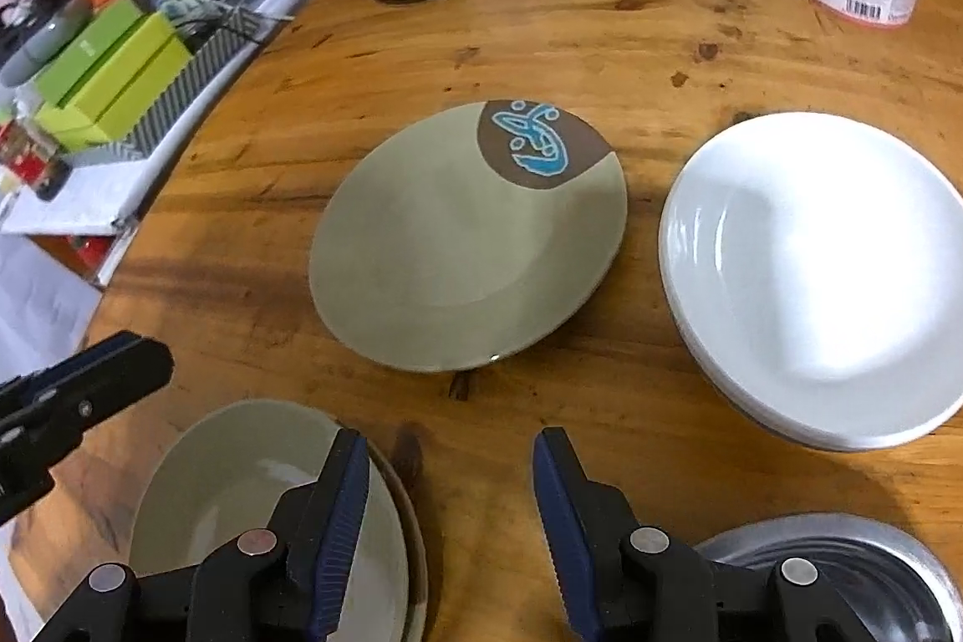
<question>Let's figure out how wide the grey-green plate at pixel (468,237) is.
[a] 17.2 inches
[b] 10.0 inches
[c] 5.8 inches</question>
<answer>[c] 5.8 inches</answer>
<question>At what distance from the camera does the grey-green plate at pixel (468,237) appear?
[a] 9.1 inches
[b] 6.1 inches</question>
<answer>[a] 9.1 inches</answer>
